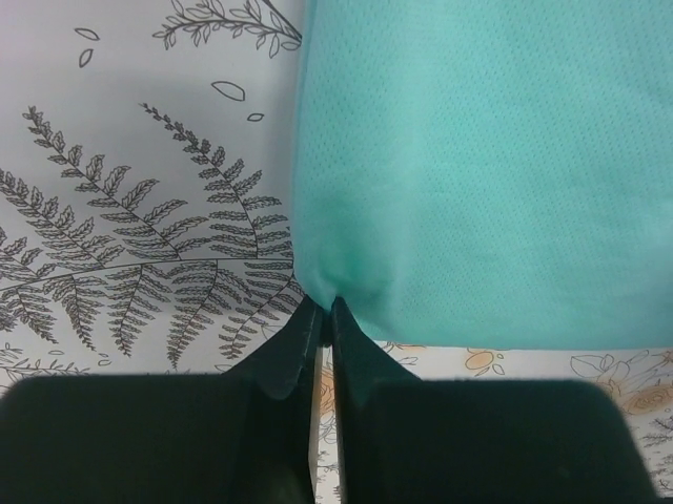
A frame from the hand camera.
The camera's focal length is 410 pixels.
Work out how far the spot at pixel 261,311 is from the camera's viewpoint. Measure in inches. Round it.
6 in

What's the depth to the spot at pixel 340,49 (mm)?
96 mm

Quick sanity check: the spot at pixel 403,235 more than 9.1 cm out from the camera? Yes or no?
Yes

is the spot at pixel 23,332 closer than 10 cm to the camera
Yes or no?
No

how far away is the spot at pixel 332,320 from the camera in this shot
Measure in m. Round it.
0.12 m

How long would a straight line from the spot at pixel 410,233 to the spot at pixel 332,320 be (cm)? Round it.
4 cm

